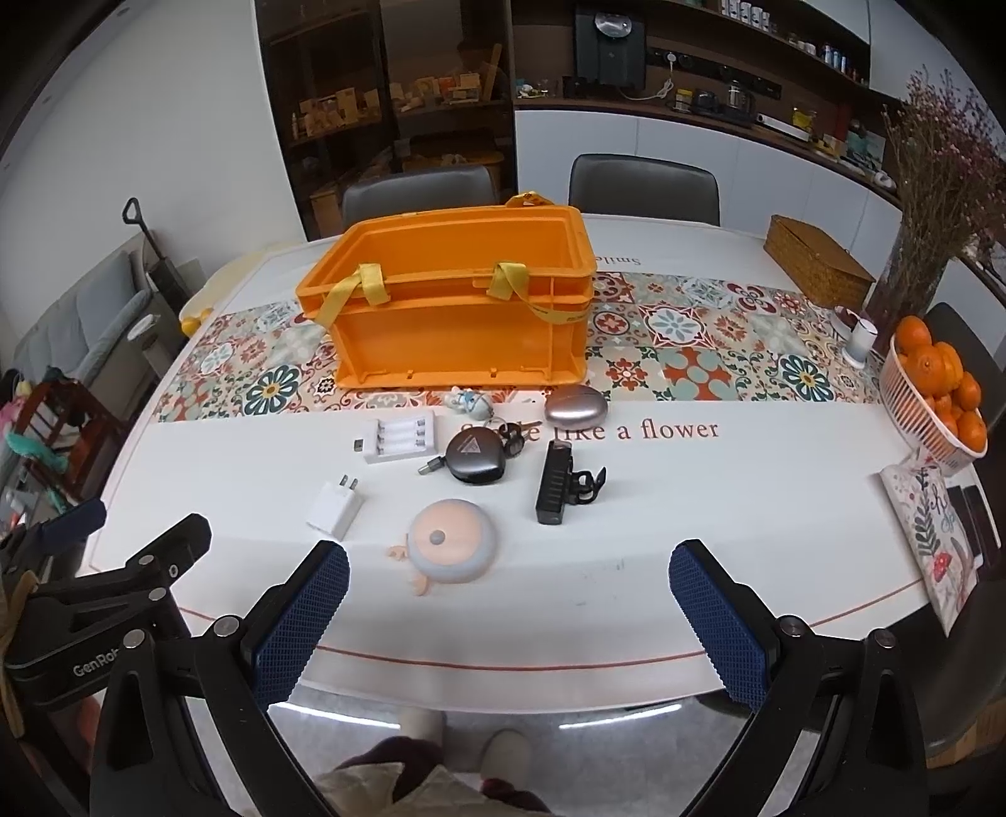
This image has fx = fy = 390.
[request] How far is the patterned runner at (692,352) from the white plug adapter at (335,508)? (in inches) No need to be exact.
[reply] Roughly 18 inches.
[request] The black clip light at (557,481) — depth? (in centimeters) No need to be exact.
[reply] The camera is 32 centimeters from the black clip light at (557,481).
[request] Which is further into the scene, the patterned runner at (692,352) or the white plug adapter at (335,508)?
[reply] Looks like the patterned runner.
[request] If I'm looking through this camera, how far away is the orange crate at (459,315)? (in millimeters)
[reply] 361 millimeters, roughly.
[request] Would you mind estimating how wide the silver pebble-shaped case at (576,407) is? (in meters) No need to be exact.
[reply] About 0.06 meters across.
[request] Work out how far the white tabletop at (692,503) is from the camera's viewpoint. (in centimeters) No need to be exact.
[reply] Around 33 centimeters.
